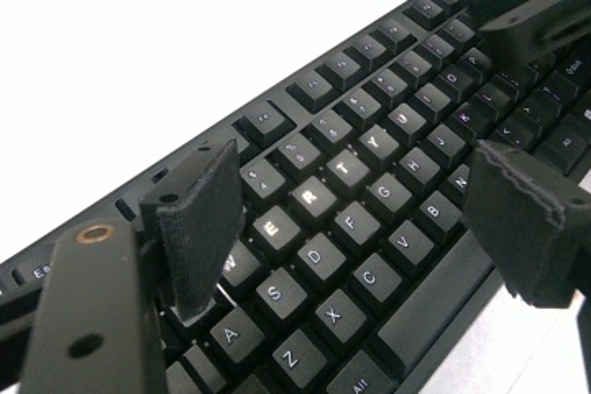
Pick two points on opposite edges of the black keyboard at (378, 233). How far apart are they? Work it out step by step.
Real span ≈ 13.0 cm
Opposite edges: (280, 83), (452, 346)
Span in the image = √((452 - 280)² + (346 - 83)²) = 314 px
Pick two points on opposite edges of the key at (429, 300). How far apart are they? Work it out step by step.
Real span ≈ 1.6 cm
Opposite edges: (416, 289), (451, 319)
Span in the image = √((451 - 416)² + (319 - 289)²) = 46 px
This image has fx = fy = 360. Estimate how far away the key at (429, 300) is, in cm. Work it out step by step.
Distance from the camera = focal length × real span / span in the image = 360 × 1.6 / 46 = 12.5 cm
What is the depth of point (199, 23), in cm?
20.4
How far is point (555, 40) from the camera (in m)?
0.144
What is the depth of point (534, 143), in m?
0.164
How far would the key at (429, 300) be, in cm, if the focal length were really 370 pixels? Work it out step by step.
Distance from the camera = focal length × real span / span in the image = 370 × 1.6 / 46 = 12.9 cm
